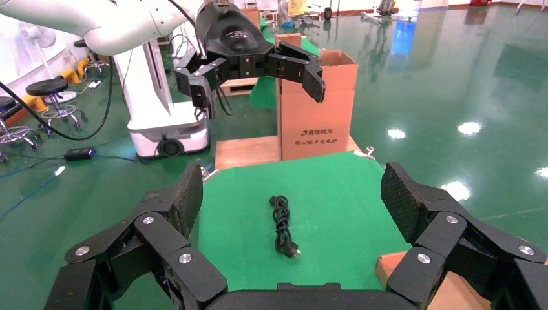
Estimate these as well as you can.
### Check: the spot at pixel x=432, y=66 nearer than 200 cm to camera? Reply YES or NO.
NO.

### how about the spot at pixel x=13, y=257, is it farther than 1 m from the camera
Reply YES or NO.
YES.

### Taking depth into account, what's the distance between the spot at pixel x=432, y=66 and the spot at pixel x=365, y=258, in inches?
139.8 in.

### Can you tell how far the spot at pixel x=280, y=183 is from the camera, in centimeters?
89.8 cm.

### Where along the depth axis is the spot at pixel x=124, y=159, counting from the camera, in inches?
96.0 in.

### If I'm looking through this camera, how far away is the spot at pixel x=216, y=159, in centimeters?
231.2 cm.

